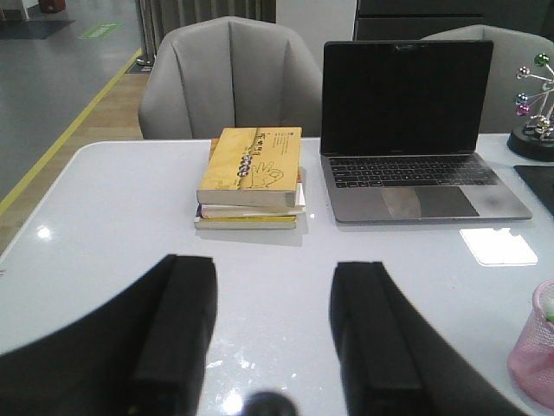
Depth comparison of the point at <341, 63> and the point at <490, 263>: the farther is the point at <341, 63>.
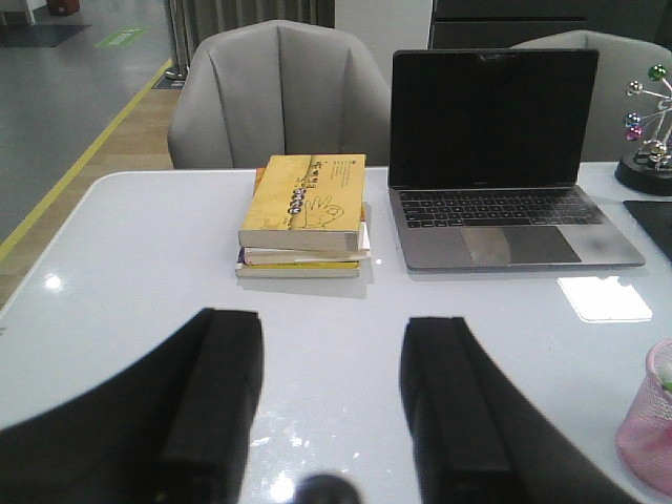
Depth comparison of the point at <559, 264> and the point at <264, 83>: the farther is the point at <264, 83>.
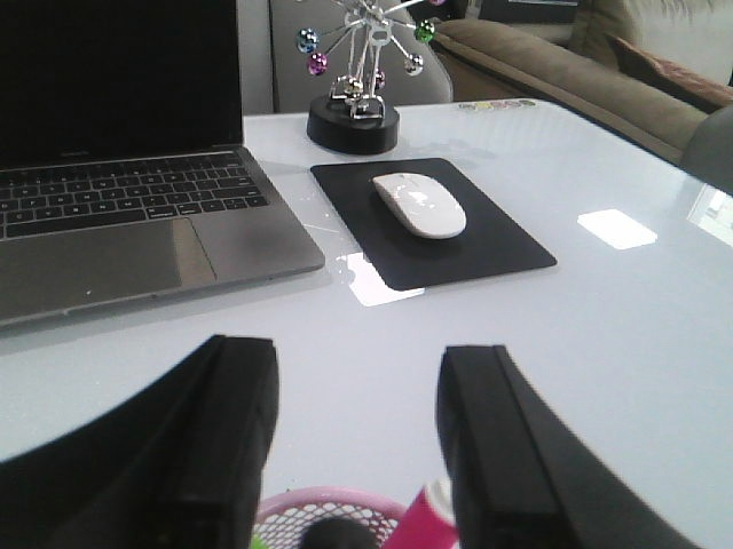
Depth comparison of the point at <463, 526> and the point at <701, 345>: the farther is the point at <701, 345>.
